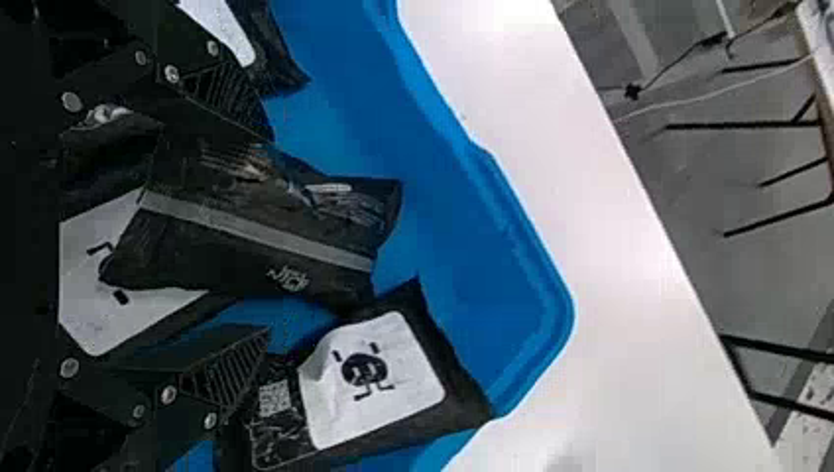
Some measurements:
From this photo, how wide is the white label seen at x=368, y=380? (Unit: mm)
63 mm.

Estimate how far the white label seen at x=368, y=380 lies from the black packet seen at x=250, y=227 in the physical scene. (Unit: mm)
91 mm.

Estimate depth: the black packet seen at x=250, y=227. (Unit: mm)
183 mm.

